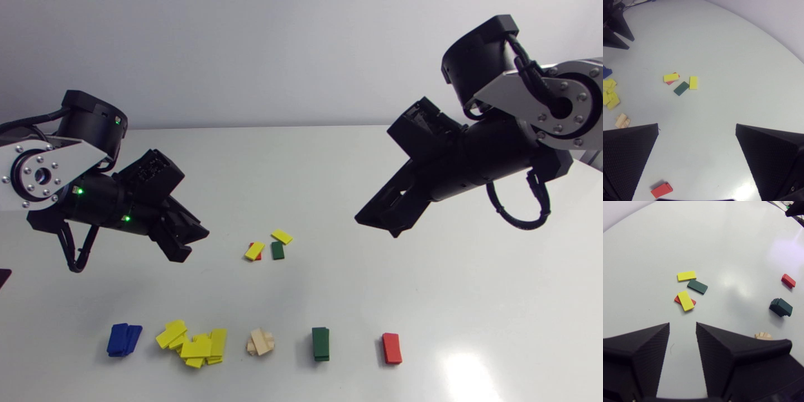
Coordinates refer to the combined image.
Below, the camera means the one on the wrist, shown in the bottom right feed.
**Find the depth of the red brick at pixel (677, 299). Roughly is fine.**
26 centimeters

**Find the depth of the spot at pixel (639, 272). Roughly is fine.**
29 centimeters

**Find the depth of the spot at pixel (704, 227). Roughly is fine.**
39 centimeters

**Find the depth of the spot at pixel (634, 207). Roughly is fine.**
43 centimeters

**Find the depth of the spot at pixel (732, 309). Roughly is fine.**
27 centimeters

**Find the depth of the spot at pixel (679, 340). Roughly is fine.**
23 centimeters

